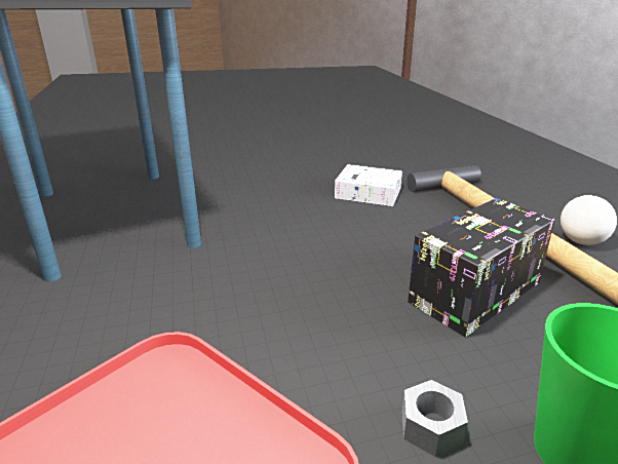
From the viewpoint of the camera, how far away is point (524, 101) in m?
2.529

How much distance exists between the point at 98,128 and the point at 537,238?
0.840 metres

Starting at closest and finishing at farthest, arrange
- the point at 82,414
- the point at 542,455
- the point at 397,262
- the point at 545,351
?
the point at 545,351
the point at 542,455
the point at 82,414
the point at 397,262

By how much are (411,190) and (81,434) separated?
494 mm

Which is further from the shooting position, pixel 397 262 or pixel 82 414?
pixel 397 262

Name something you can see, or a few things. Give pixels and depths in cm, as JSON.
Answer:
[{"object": "hammer", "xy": [557, 247], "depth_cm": 48.1}, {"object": "nut", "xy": [433, 431], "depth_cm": 29.1}, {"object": "box", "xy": [369, 185], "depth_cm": 61.9}]

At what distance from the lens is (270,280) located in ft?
1.549

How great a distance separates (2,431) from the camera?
1.028 ft

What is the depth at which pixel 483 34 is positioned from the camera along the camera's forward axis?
255.5 centimetres

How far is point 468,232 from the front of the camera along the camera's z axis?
1.336 ft

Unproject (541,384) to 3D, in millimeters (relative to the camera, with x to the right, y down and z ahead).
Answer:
(141, 92, 281)

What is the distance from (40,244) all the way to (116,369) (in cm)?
16.7

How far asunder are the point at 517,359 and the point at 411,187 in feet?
1.108

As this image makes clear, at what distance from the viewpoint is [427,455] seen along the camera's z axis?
30.0cm

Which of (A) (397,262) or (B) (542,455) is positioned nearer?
(B) (542,455)

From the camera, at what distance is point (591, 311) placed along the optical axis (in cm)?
28.7

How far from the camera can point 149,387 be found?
0.350 meters

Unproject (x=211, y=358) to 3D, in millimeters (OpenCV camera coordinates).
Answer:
(-75, 98, 373)
